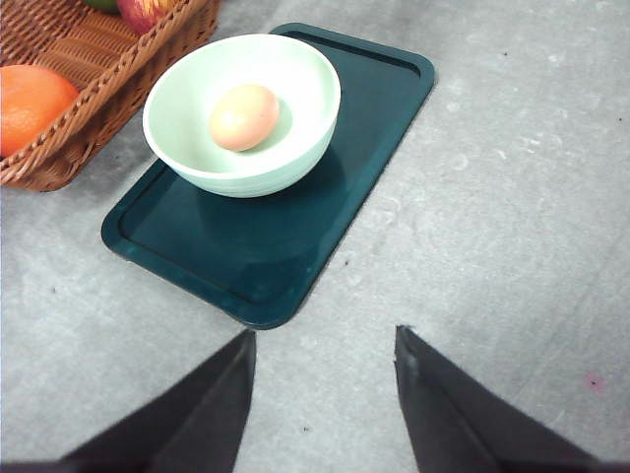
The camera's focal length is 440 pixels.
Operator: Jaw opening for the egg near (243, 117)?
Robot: 4.6 cm.
